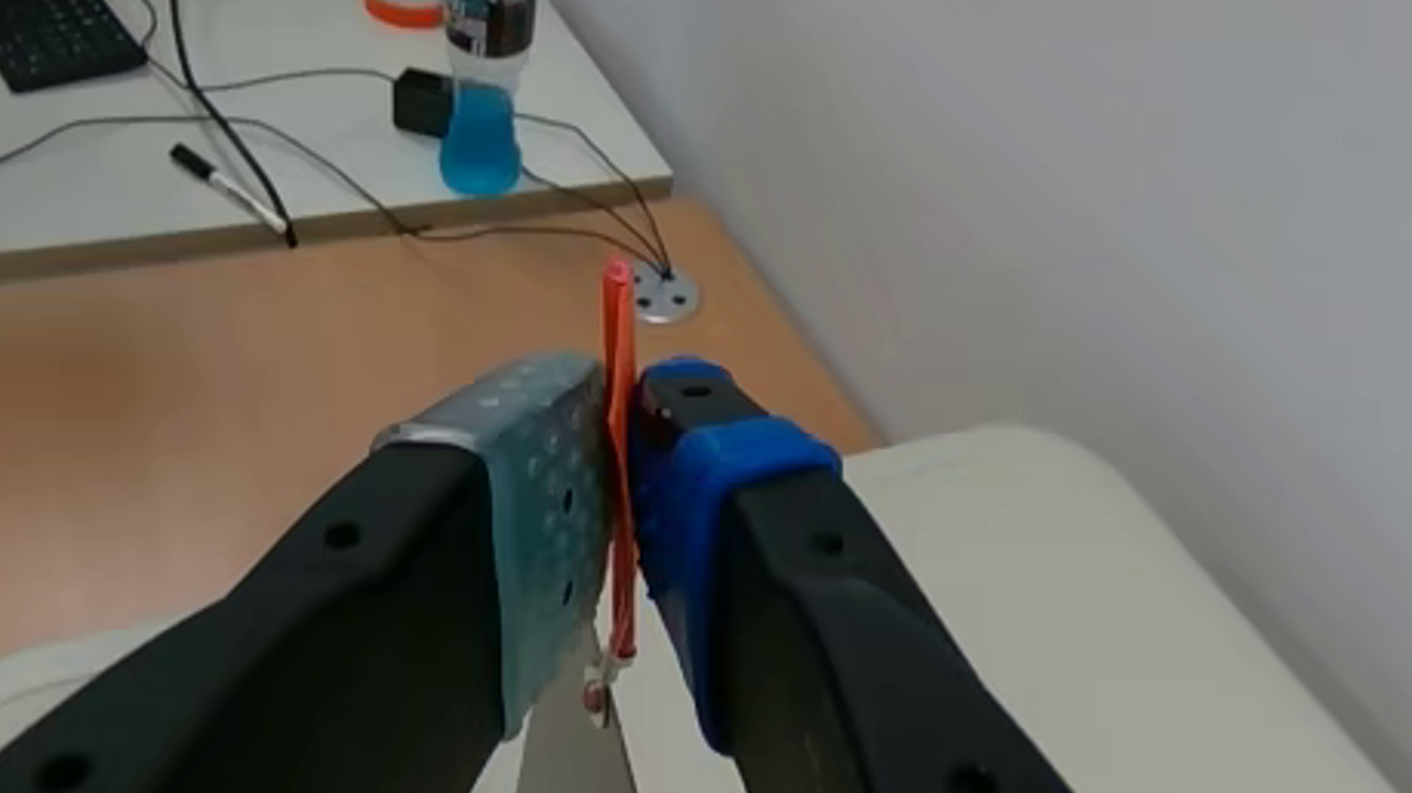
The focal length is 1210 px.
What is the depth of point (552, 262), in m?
1.002
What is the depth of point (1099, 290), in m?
0.714
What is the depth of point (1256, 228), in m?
0.611
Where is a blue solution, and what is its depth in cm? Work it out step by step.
Position in the image: (478, 155)
Endpoints: (479, 87), (479, 195)
Size in the image = 195 - 87 = 108 px
Physical size ≈ 9.2 cm
Depth = focal length · physical size / size in the image = 1210 · 9.2 / 108 = 103.1 cm
